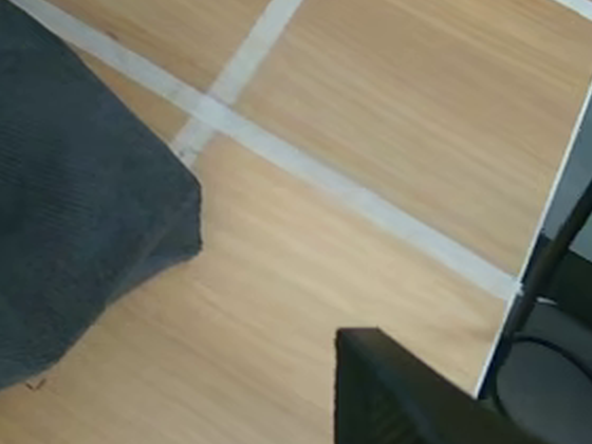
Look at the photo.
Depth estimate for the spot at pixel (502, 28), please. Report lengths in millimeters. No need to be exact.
about 404 millimeters

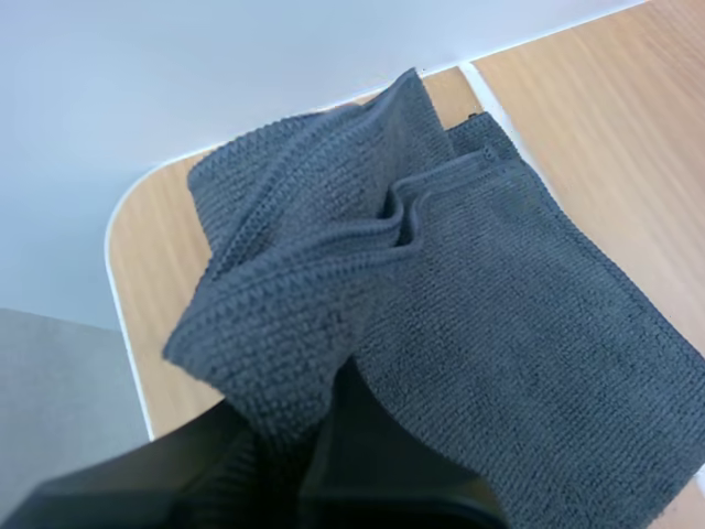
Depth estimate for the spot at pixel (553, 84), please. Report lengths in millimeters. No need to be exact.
about 241 millimeters

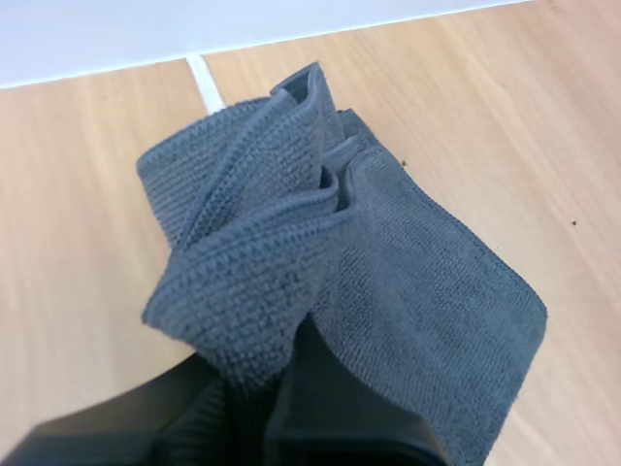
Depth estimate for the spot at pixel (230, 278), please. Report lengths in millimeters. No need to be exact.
about 87 millimeters

